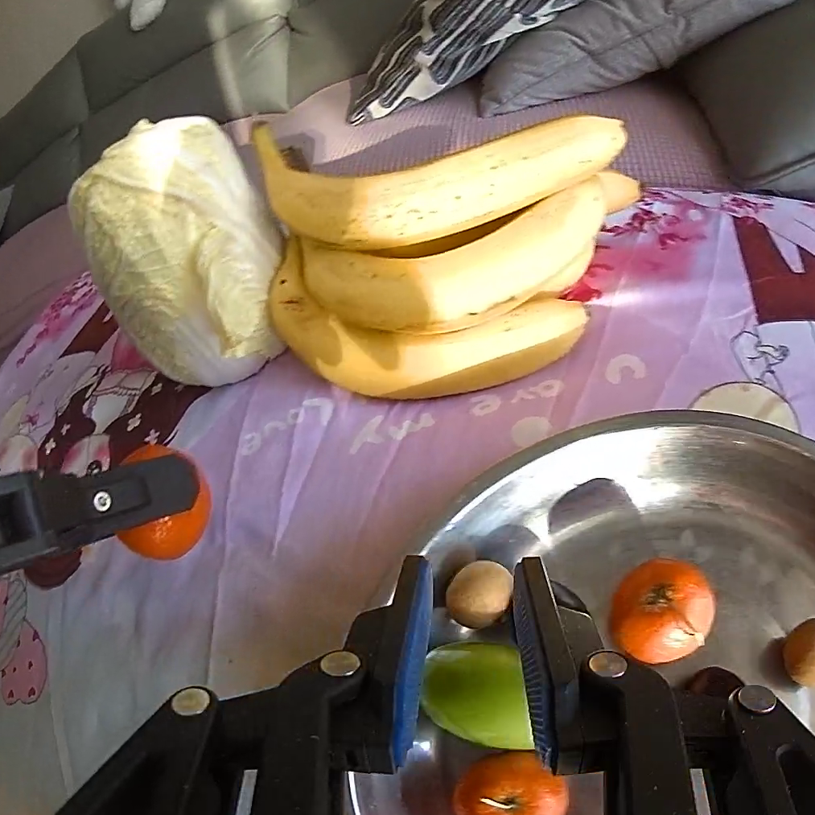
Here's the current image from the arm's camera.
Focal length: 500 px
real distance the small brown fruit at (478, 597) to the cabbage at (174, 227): 0.200 meters.
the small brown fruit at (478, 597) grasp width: 0.020 meters.
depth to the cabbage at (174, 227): 0.179 meters.
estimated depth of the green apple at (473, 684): 0.146 meters.
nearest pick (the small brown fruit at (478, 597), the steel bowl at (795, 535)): The small brown fruit.
